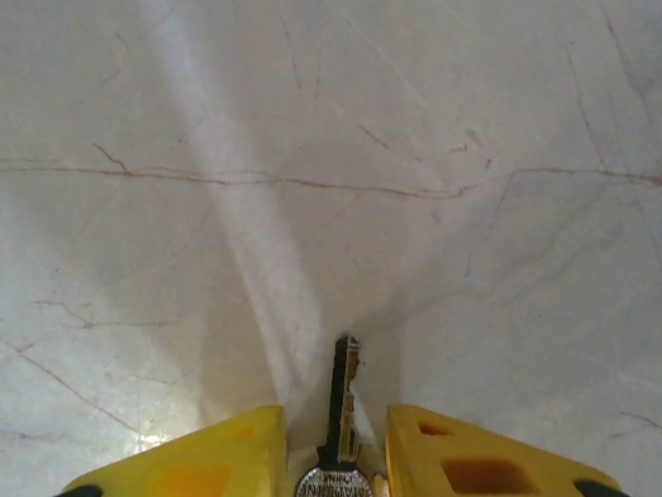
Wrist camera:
(1) please estimate depth for the surface at x=356, y=130
Answer in cm. Round it. Return JSON.
Solution: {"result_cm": 9}
(2) please estimate depth for the tabletop near x=499, y=92
Answer in cm. Round it. Return JSON.
Solution: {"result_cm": 9}
(3) please estimate depth for the surface at x=195, y=296
Answer in cm. Round it. Return JSON.
Solution: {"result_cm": 9}
(4) please estimate depth for the surface at x=410, y=396
Answer in cm. Round it. Return JSON.
Solution: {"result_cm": 9}
(5) please estimate depth for the surface at x=537, y=43
Answer in cm. Round it. Return JSON.
Solution: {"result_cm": 9}
(6) please estimate depth for the surface at x=489, y=67
Answer in cm. Round it. Return JSON.
Solution: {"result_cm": 9}
(7) Check whether the distance from the camera to the surface at x=166, y=134 is below 6 centimeters. Return JSON.
Solution: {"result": false}
(8) Would the surface at x=360, y=319 be more than 5 centimeters from the camera in this shot? Return JSON.
Solution: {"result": true}
